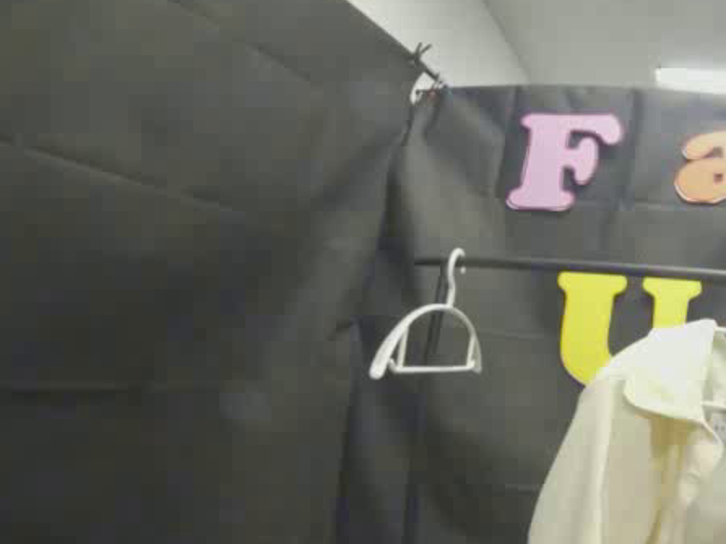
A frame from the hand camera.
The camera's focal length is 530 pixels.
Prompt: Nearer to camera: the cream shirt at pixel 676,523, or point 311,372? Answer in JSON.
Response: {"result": "cream shirt at pixel 676,523"}

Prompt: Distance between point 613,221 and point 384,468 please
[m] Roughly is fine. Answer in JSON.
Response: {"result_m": 0.94}

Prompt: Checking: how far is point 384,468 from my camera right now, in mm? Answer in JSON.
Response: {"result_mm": 1281}

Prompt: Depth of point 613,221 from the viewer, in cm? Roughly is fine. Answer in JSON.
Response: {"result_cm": 119}

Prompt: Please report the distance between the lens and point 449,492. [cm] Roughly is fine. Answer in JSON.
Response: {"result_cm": 118}

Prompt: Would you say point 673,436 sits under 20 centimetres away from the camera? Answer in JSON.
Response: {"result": false}

